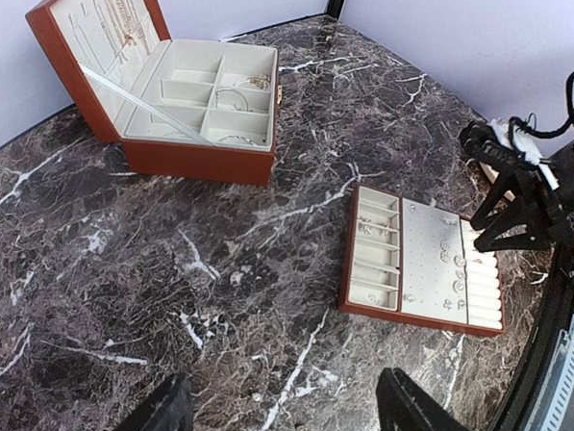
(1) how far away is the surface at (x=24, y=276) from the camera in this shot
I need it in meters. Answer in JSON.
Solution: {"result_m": 0.277}
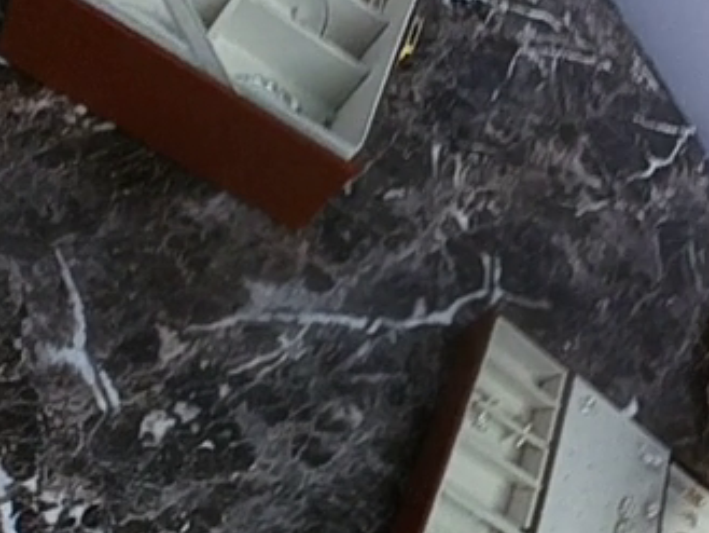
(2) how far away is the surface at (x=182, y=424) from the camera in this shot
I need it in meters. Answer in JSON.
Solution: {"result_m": 0.289}
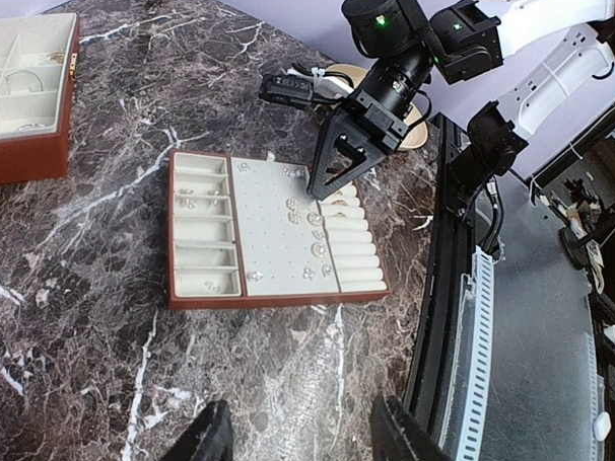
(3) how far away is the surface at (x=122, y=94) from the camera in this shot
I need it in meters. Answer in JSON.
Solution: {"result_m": 0.356}
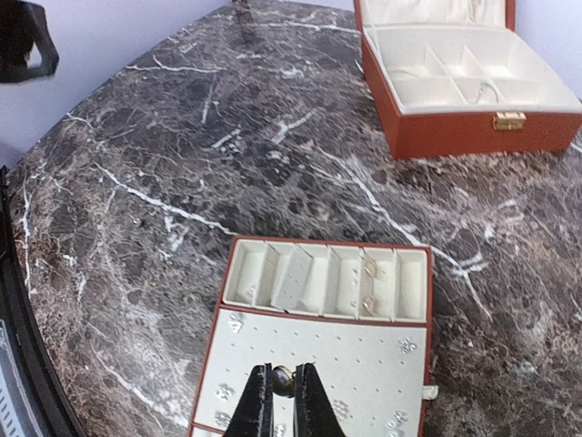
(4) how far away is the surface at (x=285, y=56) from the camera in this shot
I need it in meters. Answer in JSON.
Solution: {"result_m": 0.434}
